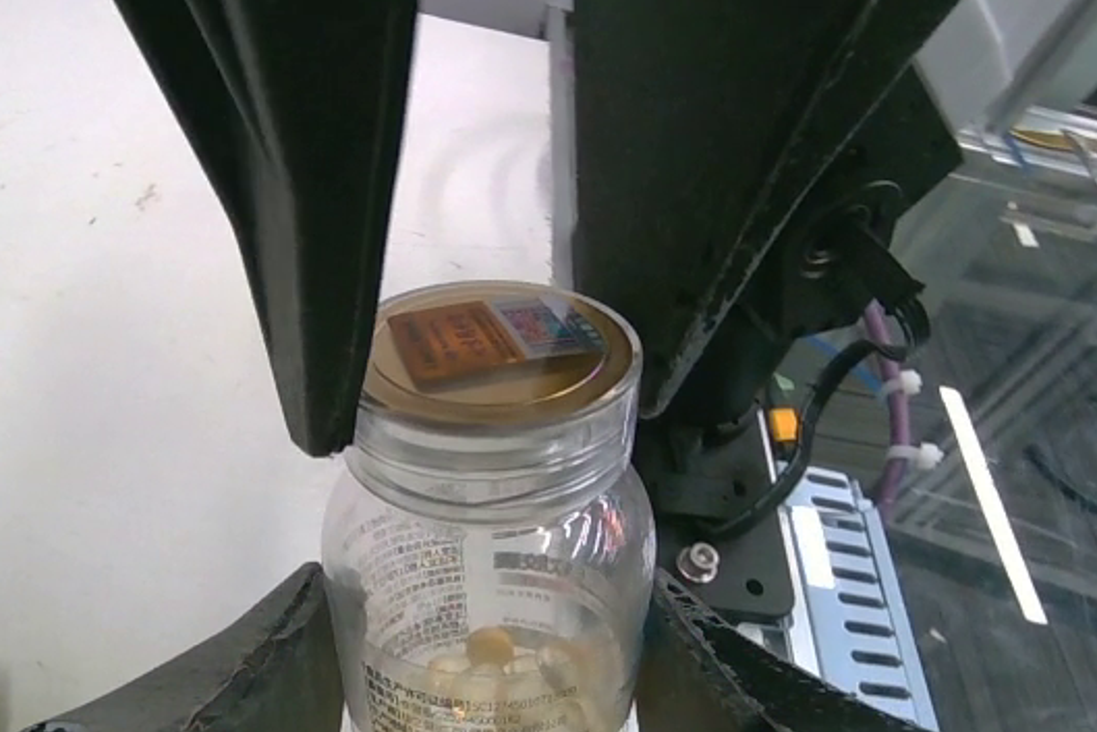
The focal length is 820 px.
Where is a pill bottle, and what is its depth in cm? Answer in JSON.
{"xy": [488, 536], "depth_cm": 10.0}
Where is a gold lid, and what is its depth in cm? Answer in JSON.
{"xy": [465, 353], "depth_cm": 10.1}
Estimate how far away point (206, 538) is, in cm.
24.3
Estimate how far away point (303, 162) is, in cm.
6.7
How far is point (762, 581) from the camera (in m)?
0.273
